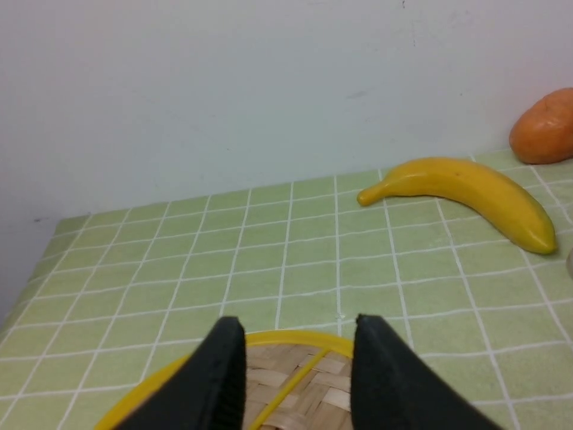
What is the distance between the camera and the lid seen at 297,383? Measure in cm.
29 centimetres

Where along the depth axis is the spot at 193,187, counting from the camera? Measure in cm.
60 centimetres

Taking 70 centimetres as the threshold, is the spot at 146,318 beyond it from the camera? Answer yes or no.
no

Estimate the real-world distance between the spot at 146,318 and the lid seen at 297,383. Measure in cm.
19 centimetres

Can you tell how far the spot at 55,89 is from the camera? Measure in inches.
21 inches

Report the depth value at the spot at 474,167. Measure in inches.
18 inches

